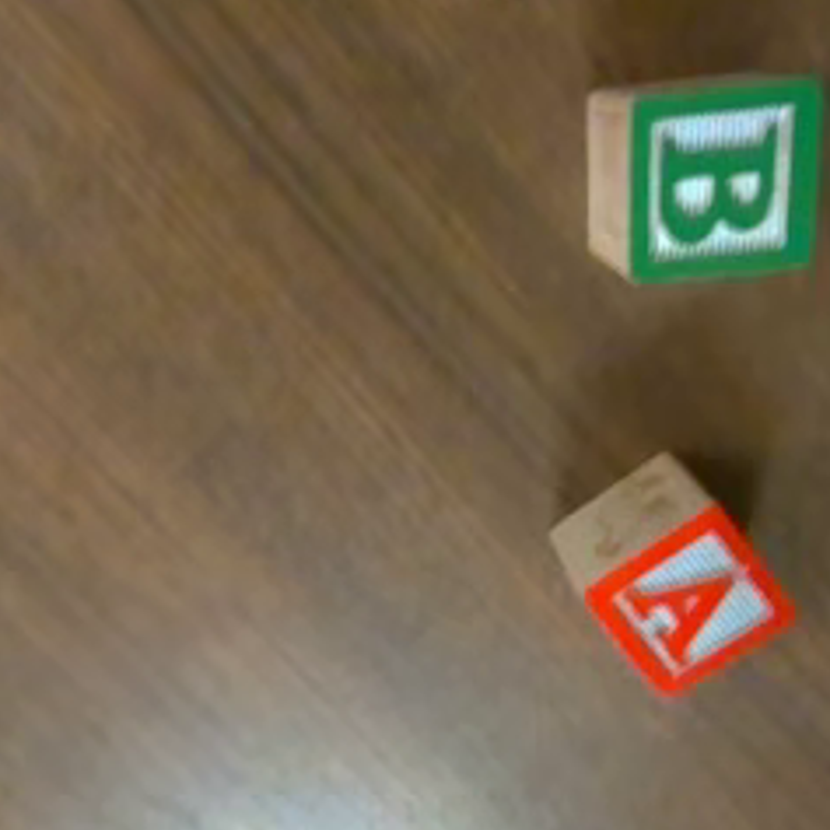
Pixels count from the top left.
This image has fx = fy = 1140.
Prompt: Is the width of the green cube at <705, 145> too great for fingers that open to 0.025 metres? Answer yes or no.
Response: Yes.

Prompt: Left or right: in which direction does the green cube at <705, 145> need to move to be horizontally centred, with the camera kept still?
Response: left

